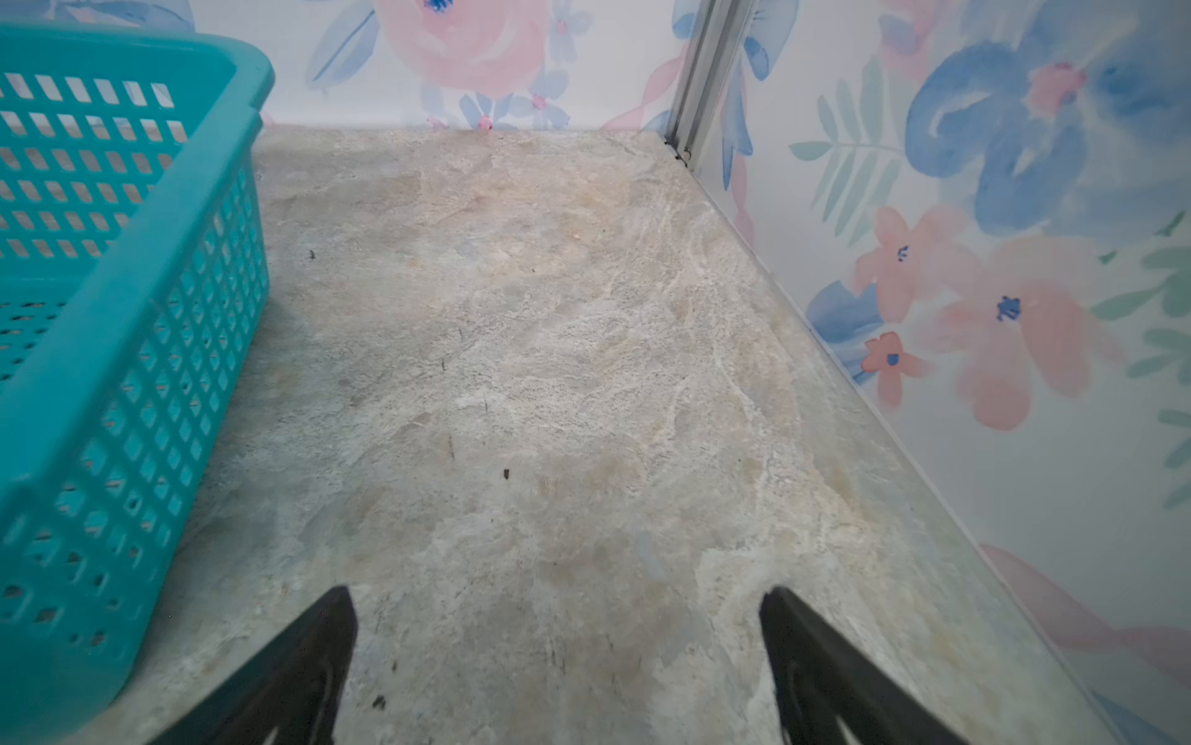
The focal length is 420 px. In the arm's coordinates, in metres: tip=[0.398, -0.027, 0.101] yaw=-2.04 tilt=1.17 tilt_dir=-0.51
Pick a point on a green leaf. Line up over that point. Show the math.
Green leaf: pixel (862, 179)
Going straight down, the gripper lands at: (552, 668)
Offset right in the image ≈ 0.201 m
Offset up in the image ≈ 0.267 m
Image right, in the arm's axes = (cos(yaw), sin(yaw)) = (cos(-2.04), sin(-2.04)) = (-0.452, -0.892)
Image up, in the arm's axes = (-sin(yaw), cos(yaw)) = (0.892, -0.452)
Move = offset right × image right + offset up × image up = 0.201 × (-0.452, -0.892) + 0.267 × (0.892, -0.452) = (0.147, -0.300) m
New position = tip + move = (0.398, -0.027) + (0.147, -0.300) = (0.545, -0.327) m
Distance to move = √(0.147² + (-0.300)²) = 0.334 m
Lined up to begin with (within 0.02 m)? 0.334 ≥ 0.02, so no
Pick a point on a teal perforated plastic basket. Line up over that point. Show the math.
Teal perforated plastic basket: pixel (134, 277)
Going straight down, the gripper lands at: (552, 668)
Offset right in the image ≈ -0.132 m
Offset up in the image ≈ 0.073 m
Image right, in the arm's axes = (cos(yaw), sin(yaw)) = (cos(-2.04), sin(-2.04)) = (-0.452, -0.892)
Image up, in the arm's axes = (-sin(yaw), cos(yaw)) = (0.892, -0.452)
Move = offset right × image right + offset up × image up = -0.132 × (-0.452, -0.892) + 0.073 × (0.892, -0.452) = (0.125, 0.085) m
New position = tip + move = (0.398, -0.027) + (0.125, 0.085) = (0.523, 0.058) m
Distance to move = √(0.125² + 0.085²) = 0.151 m
Lined up to begin with (within 0.02 m)? 0.151 ≥ 0.02, so no
